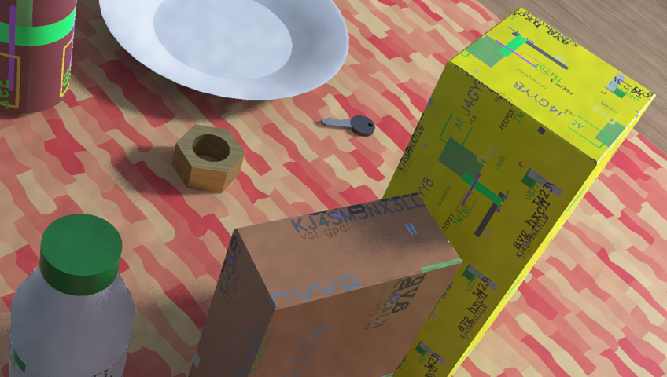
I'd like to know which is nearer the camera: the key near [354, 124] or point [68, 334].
point [68, 334]
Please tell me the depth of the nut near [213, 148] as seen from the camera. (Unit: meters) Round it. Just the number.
0.58
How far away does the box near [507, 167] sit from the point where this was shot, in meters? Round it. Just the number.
0.38
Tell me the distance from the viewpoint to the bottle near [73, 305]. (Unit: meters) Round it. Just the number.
0.34
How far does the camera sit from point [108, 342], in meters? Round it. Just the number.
0.36
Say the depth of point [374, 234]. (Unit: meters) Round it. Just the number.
0.35
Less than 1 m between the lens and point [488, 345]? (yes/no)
Yes.
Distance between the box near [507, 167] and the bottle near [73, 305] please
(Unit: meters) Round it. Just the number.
0.19
